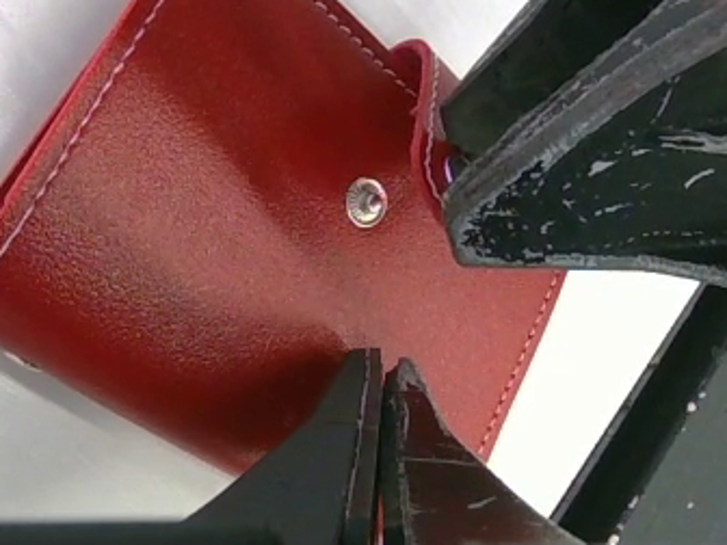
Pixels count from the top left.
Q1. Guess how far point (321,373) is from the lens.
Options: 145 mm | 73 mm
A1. 145 mm

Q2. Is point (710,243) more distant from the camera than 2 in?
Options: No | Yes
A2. Yes

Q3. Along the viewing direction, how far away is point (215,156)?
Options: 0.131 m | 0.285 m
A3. 0.131 m

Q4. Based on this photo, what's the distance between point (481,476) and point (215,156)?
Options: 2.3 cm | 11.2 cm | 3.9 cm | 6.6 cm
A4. 6.6 cm

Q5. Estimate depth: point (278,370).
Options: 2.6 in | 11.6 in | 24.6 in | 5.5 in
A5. 5.5 in

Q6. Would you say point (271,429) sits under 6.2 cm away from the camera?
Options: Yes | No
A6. No

